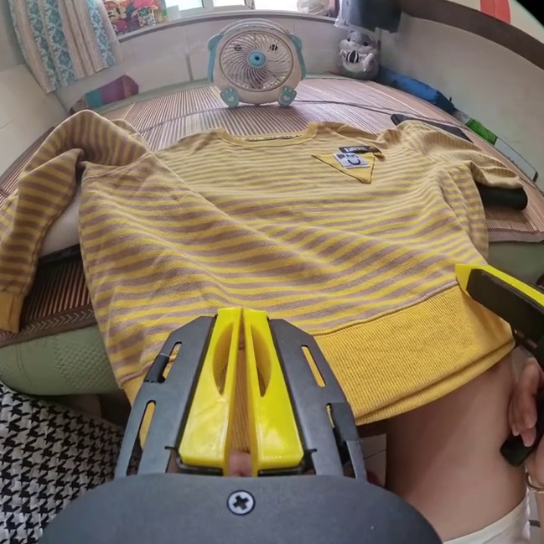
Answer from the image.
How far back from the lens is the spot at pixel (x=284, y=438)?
2.3 in.
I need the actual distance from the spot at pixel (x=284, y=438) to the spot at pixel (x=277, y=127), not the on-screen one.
24.1 in.
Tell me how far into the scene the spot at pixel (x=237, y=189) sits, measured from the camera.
13.8 in.
